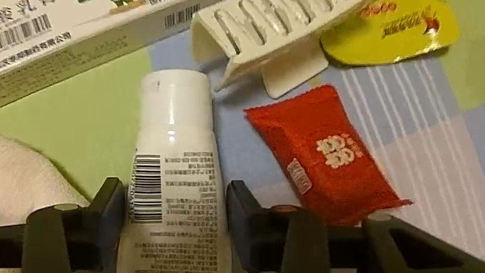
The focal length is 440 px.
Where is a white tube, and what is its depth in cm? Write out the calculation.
Pixel: (174, 158)
Edges: (129, 187), (223, 189)
Span in pixels = √((223 - 129)² + (189 - 187)²) = 94 px
Physical span ≈ 3.2 cm
Depth = focal length · physical span / span in pixels = 440 · 3.2 / 94 = 15.0 cm
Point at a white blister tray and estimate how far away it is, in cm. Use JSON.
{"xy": [294, 6], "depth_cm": 16.6}
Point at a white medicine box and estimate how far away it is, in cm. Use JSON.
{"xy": [83, 23], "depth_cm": 18.1}
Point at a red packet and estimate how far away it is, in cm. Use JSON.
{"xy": [326, 158], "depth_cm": 15.9}
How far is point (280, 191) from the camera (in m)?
0.179
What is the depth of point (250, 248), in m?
0.105
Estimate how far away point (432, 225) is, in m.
0.170
